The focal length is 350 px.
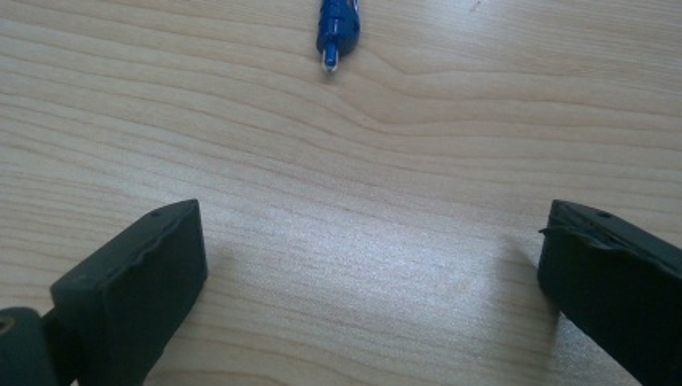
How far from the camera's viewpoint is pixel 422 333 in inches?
3.61

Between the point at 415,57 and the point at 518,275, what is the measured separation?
88 millimetres

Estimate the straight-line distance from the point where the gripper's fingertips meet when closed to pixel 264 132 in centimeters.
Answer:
4.5

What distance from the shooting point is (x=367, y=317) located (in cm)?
9.3

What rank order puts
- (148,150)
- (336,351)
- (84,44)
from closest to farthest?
(336,351)
(148,150)
(84,44)

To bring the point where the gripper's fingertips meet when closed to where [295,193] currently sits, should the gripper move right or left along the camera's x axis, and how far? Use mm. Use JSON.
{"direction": "left", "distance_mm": 23}

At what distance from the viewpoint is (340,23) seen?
5.15 inches

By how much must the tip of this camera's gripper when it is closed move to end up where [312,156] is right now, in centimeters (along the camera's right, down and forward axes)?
(-1.8, -1.8, 0.3)

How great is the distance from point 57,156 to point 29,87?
1.45 inches

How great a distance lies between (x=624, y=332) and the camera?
6.5cm

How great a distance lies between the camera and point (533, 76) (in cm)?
13.2

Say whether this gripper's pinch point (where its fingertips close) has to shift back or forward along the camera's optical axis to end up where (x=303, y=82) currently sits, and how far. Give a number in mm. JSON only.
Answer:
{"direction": "forward", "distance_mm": 18}

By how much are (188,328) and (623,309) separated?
98 mm

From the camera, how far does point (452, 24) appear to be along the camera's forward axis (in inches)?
5.68

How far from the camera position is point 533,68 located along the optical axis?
0.134 metres

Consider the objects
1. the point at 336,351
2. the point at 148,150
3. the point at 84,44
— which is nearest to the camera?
the point at 336,351

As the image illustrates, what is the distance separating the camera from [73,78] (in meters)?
0.131

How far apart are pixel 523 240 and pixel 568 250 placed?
28mm

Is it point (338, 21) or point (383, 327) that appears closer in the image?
point (383, 327)

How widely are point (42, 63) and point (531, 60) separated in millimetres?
190

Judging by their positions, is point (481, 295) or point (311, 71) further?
point (311, 71)

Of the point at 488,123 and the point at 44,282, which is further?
the point at 488,123

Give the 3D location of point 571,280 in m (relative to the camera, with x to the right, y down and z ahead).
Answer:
(0.050, 0.019, 0.076)

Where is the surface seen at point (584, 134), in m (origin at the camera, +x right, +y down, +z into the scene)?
(0.085, -0.020, 0.120)

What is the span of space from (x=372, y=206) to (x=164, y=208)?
57 millimetres

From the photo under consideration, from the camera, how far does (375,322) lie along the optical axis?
93mm

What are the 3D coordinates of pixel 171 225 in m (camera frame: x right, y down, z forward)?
(-0.034, 0.007, 0.071)
